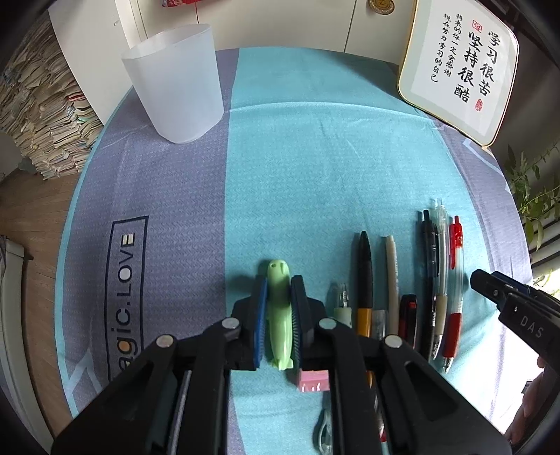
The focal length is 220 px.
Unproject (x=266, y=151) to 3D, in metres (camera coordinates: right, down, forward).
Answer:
(-0.012, -0.065, 0.172)

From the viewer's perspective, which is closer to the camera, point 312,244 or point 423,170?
point 312,244

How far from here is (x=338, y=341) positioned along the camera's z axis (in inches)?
2.66

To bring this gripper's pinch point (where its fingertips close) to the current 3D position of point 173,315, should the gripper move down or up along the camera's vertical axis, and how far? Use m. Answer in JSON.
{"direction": "down", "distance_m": 0.023}

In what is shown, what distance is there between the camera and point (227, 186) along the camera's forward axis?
6.21 inches

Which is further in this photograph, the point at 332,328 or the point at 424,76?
the point at 424,76

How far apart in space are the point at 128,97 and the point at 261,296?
322 millimetres

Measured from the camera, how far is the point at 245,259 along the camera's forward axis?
13.9 cm

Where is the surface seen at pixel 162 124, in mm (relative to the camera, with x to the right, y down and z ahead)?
(-105, -92, 152)

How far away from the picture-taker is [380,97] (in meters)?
0.215

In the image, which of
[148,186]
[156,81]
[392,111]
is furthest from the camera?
[392,111]

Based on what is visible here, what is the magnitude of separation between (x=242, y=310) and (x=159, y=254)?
8.5 cm

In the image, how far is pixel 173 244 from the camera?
0.139 m

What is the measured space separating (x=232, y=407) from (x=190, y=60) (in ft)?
0.776

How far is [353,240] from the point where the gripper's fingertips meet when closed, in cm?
6.0

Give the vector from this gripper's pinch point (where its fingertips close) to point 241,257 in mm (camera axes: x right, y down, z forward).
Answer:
(-26, -16, 9)

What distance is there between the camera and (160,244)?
5.44 inches

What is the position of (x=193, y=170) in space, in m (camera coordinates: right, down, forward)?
(-0.072, -0.048, 0.162)

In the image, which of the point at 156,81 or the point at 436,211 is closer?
the point at 156,81

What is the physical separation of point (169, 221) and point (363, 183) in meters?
0.155

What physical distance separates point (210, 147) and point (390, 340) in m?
0.186

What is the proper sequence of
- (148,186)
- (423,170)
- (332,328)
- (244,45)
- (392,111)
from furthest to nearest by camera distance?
(244,45)
(392,111)
(423,170)
(148,186)
(332,328)

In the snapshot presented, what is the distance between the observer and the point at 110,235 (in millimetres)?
137

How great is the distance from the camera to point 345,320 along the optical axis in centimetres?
11.8

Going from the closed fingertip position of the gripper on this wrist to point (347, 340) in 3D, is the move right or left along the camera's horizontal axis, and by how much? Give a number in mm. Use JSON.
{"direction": "right", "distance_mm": 24}

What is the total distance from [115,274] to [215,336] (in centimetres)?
11.8

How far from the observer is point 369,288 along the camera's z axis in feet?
0.418
